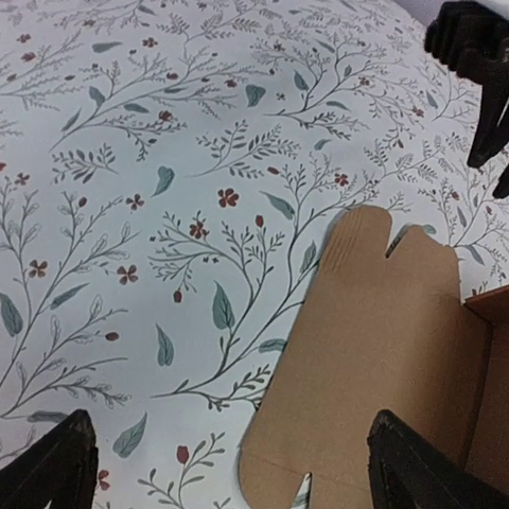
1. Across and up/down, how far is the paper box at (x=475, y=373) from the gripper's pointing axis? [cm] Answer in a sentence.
The sideways and vertical offset from the gripper's axis to the paper box at (x=475, y=373) is 21cm right and 12cm down.
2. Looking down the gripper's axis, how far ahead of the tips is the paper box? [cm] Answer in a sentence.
In the pointing direction, the distance still to close between the jaws and the paper box is 12cm.
